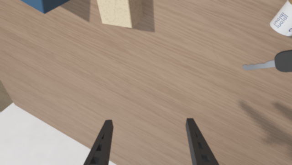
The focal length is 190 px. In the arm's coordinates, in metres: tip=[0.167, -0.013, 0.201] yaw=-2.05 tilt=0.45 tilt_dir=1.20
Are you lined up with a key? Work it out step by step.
Key: pixel (278, 62)
Going straight down, the gripper lands at: (202, 24)
Gap right in the picture ≈ 0.082 m
Gap up in the picture ≈ -0.024 m
Picture right, in the arm's axes = (cos(yaw), sin(yaw)) = (cos(-2.05), sin(-2.05)) = (-0.461, -0.887)
Picture up, in the arm's axes = (-sin(yaw), cos(yaw)) = (0.887, -0.461)
Move = gap right · picture right + gap up · picture up = 0.082 · (-0.461, -0.887) + (-0.024) · (0.887, -0.461) = (-0.059, -0.062) m
Target = tip + move = (0.167, -0.013) + (-0.059, -0.062) = (0.108, -0.075) m
Length of the move = √((-0.059)² + (-0.062)²) = 0.086 m
Lined up (within 0.02 m)? 0.086 ≥ 0.02, so no
